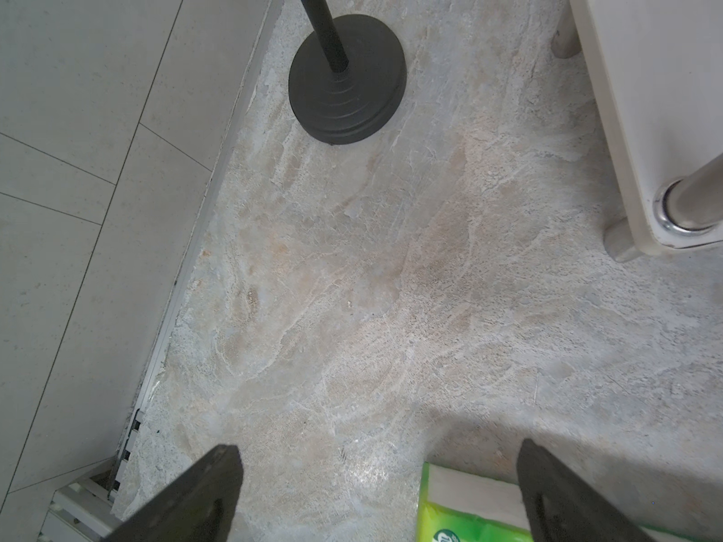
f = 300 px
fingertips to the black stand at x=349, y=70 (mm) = 283
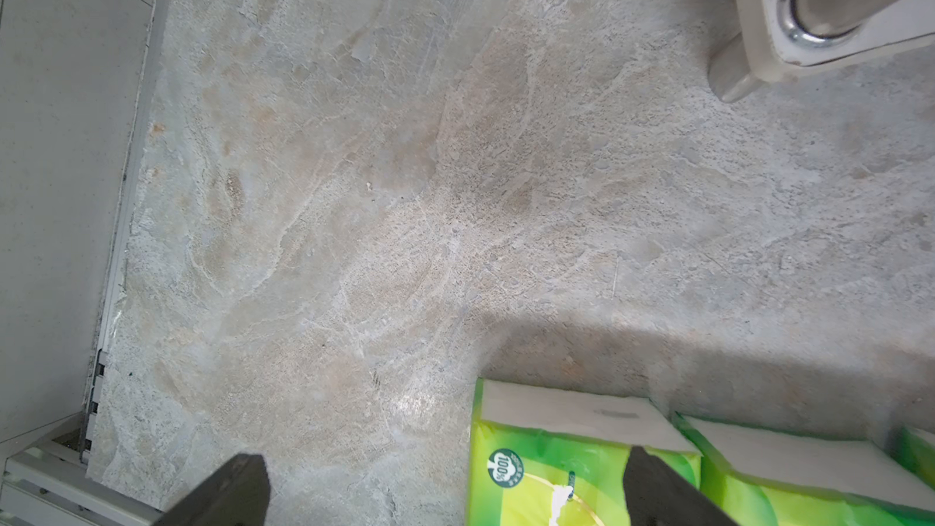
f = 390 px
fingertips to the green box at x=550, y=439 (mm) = 92
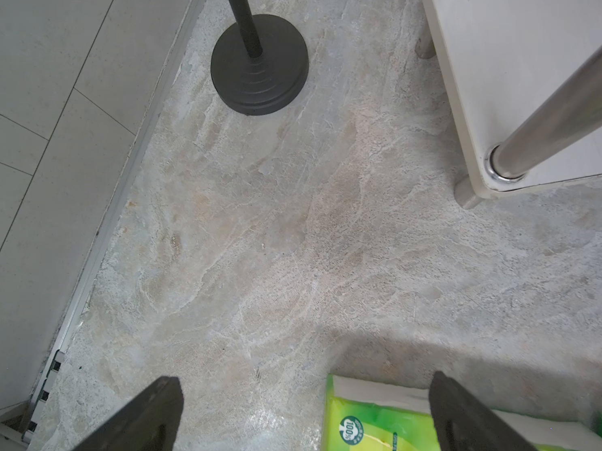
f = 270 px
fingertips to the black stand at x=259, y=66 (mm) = 297
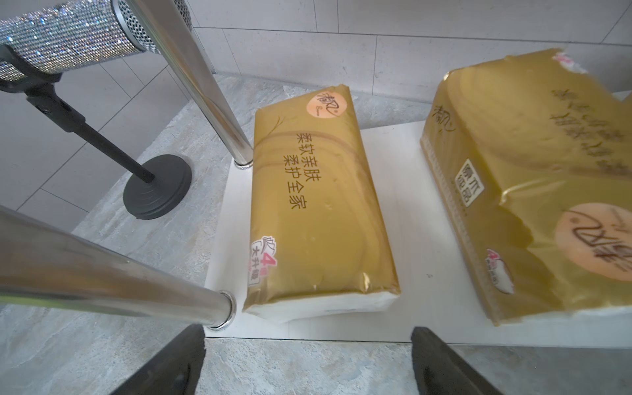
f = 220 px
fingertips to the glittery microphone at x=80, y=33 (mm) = 279
